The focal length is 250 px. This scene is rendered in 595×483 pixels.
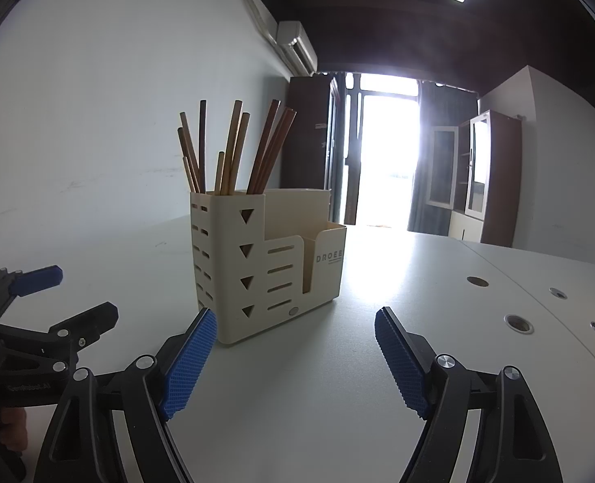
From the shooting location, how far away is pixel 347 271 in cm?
51.7

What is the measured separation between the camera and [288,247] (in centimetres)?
26.1

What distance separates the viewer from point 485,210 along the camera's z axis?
176.3 cm

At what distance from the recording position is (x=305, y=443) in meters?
0.151

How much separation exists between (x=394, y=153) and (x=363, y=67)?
4.016ft

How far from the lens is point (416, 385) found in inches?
2.69

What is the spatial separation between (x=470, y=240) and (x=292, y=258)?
244.6cm

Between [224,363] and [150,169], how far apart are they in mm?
870

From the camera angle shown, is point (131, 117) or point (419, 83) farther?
point (419, 83)

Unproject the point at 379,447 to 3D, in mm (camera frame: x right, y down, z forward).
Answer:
(66, 167, 143)

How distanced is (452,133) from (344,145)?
1435 millimetres

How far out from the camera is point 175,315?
1.045 feet

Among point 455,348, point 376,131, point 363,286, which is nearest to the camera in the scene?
point 455,348

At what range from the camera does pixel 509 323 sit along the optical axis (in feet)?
0.967

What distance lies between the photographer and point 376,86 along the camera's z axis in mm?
2847

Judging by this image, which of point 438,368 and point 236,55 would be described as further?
point 236,55

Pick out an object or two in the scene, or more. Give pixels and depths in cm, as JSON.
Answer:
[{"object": "cream utensil holder", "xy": [260, 277], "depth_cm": 24.6}]

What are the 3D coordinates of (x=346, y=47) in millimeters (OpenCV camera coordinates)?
(569, -2312, 2265)
